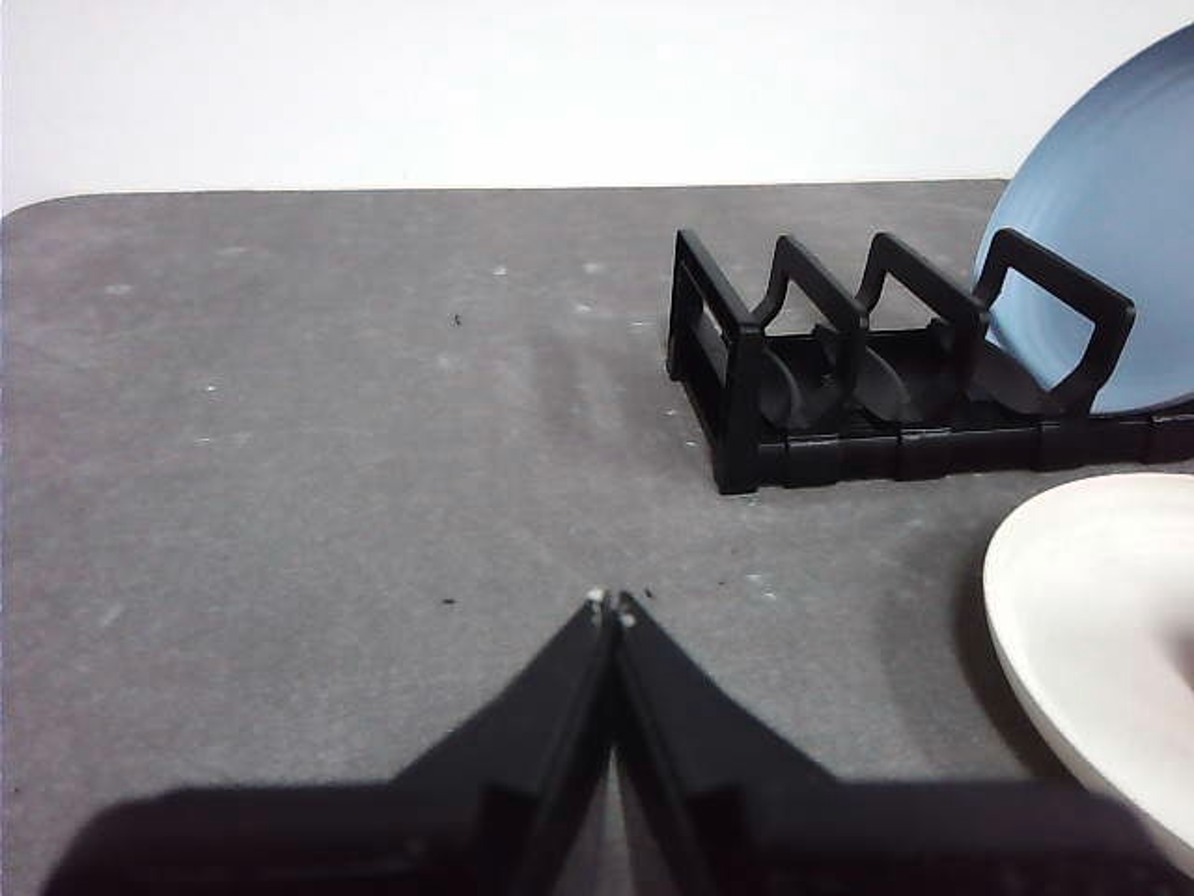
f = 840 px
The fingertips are 12 centimetres off the table.
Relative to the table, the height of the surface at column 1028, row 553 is 2 centimetres.
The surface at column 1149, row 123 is 13 centimetres above the table.
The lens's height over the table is 21 centimetres.
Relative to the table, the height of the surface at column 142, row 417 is 0 centimetres.
